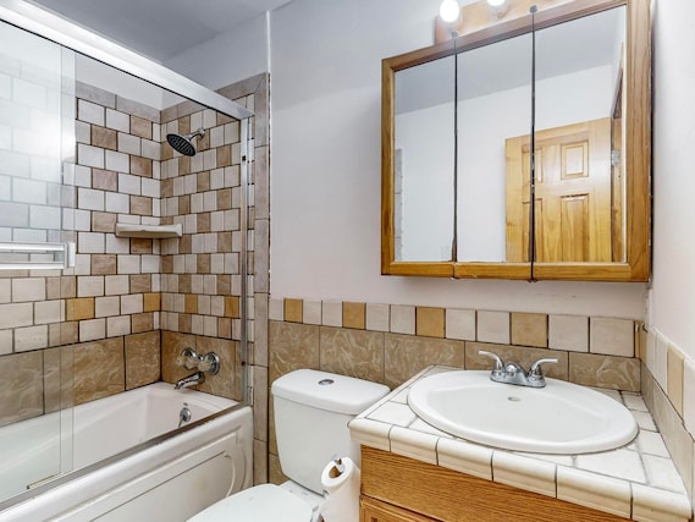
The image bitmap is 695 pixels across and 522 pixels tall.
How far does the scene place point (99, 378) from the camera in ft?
6.22

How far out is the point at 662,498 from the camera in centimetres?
61

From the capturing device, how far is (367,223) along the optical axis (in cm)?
150

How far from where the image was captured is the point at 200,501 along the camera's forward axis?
153cm

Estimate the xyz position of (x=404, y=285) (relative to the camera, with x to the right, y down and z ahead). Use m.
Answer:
(0.21, 0.09, 1.42)

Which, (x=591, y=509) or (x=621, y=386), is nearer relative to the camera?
(x=591, y=509)

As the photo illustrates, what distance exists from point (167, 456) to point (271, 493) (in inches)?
16.3

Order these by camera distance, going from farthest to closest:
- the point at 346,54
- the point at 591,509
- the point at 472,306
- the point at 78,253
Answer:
the point at 78,253
the point at 346,54
the point at 472,306
the point at 591,509

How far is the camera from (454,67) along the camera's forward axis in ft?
4.12

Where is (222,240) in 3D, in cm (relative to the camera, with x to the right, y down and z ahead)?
(-61, -10, 191)

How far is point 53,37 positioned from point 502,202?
1.49m

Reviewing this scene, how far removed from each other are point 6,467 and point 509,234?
1.81 metres

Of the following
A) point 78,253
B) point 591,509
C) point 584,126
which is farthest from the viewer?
point 78,253

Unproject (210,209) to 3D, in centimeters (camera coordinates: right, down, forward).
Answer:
(-69, -26, 196)

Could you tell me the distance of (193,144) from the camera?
199 cm

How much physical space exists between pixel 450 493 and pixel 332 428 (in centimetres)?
56

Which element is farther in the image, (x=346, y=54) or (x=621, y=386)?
(x=346, y=54)

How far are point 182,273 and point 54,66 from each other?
1038mm

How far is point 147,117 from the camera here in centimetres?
208

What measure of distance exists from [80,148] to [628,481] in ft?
7.59

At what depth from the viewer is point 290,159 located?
1.72m

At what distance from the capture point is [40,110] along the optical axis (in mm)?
1464
